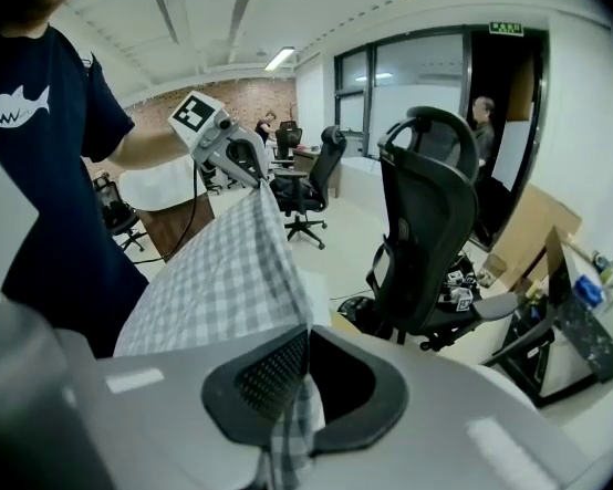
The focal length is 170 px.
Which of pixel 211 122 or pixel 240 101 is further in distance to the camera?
pixel 240 101

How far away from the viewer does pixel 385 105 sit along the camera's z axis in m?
2.060

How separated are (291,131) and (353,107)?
1.313 meters

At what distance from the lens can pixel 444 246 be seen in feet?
0.945

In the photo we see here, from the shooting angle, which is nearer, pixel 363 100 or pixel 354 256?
pixel 354 256

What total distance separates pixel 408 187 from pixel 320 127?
3634mm

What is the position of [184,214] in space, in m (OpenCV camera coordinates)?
(-0.677, -0.170, 0.801)

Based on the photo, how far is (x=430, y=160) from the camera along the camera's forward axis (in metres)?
0.250

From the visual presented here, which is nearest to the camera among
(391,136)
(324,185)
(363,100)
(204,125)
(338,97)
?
(204,125)

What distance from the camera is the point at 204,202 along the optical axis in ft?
2.812

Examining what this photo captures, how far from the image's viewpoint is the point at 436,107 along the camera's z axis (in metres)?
0.245

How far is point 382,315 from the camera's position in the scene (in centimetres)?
63.6

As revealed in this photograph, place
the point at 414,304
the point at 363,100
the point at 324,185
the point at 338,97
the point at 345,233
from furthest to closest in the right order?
the point at 338,97 → the point at 363,100 → the point at 345,233 → the point at 324,185 → the point at 414,304

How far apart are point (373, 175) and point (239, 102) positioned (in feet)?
12.215

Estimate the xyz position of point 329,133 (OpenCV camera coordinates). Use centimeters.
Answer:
(19.2, -96.8, 127.8)

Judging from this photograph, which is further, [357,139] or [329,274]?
[357,139]

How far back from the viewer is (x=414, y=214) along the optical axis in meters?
0.465

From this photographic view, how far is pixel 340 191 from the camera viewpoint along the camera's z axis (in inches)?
105.73

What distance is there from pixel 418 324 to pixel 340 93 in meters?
4.023

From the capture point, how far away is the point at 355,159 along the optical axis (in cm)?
263.9

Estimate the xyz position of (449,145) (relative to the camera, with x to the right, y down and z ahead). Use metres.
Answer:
(0.316, -0.221, 0.265)

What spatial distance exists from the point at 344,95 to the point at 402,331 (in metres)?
4.000

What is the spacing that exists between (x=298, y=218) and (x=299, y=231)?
225 mm
